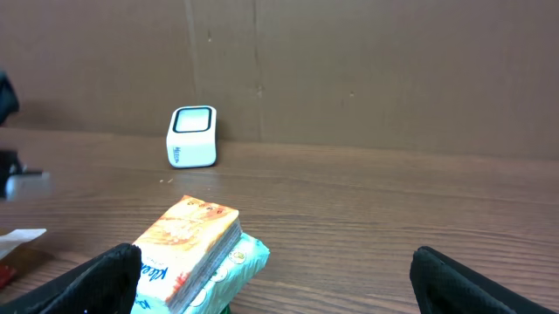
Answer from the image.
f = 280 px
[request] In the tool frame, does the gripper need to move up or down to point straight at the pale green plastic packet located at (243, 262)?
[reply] For pointing at the pale green plastic packet located at (243, 262), the required vertical shift in gripper coordinates is down.
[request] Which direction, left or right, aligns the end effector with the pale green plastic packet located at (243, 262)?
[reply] For the pale green plastic packet located at (243, 262), it's left.
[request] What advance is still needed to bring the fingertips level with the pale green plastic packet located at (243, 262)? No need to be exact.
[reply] About 3 in along the axis.
